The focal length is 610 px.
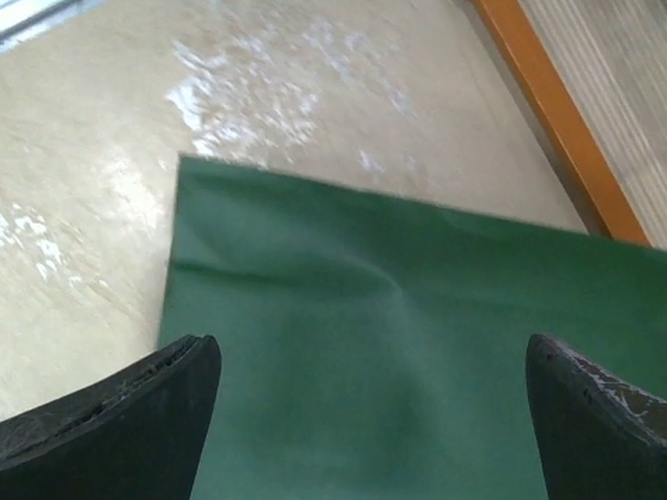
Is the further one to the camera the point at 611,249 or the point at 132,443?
the point at 611,249

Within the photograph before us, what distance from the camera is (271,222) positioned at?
0.312m

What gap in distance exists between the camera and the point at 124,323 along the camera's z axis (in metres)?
0.302

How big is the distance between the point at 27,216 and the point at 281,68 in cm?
14.0

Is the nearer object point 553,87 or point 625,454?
point 625,454

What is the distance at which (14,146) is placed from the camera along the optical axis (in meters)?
0.294

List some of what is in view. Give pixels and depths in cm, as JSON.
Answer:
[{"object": "orange wooden shelf", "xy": [534, 65], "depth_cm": 31.7}]

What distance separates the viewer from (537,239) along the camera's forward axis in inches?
12.91

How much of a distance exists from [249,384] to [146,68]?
0.163 meters

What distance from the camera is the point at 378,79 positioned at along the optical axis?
324 millimetres

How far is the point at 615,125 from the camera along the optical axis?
1.139ft

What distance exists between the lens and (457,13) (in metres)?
0.331

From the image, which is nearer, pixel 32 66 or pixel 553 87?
pixel 32 66

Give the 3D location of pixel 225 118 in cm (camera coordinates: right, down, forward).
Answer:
(-5.3, -6.6, 31.0)

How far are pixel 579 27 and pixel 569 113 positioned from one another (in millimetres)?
58

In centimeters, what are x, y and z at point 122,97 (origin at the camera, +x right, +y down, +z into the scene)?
(-10.0, -7.3, 30.2)

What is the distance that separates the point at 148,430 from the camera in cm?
11.0

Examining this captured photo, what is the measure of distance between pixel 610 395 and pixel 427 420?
231 mm
